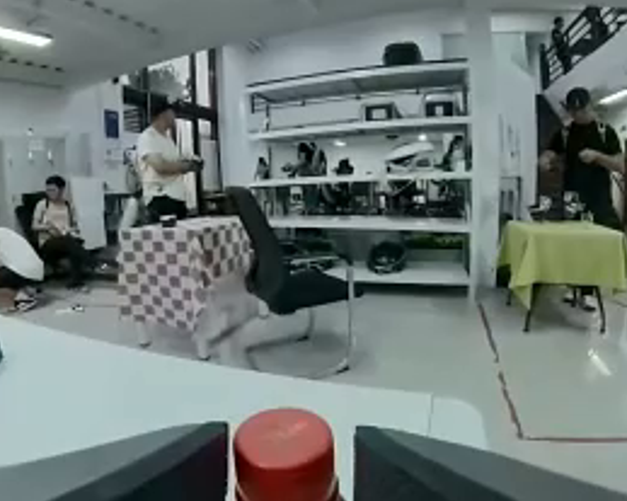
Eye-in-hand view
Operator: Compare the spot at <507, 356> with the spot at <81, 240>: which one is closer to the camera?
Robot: spot at <507, 356>
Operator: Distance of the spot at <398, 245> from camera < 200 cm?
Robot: No
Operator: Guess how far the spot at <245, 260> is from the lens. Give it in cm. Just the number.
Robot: 238
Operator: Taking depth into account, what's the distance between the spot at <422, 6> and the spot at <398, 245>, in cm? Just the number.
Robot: 230
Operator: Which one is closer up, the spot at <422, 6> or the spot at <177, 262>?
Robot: spot at <177, 262>
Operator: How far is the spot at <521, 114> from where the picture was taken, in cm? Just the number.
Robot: 461
